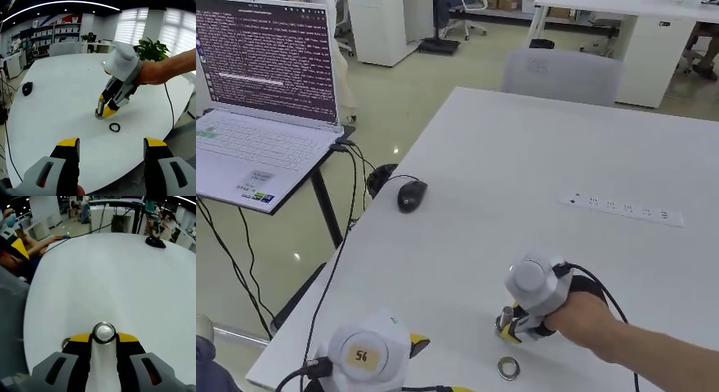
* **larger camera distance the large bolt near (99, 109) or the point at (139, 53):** point at (139, 53)
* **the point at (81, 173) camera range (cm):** 14.9
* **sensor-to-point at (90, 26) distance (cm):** 338.6
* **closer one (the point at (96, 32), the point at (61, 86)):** point at (61, 86)
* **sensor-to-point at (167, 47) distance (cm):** 161.8
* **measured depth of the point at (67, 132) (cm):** 23.6
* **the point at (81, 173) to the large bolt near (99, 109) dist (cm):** 19.0
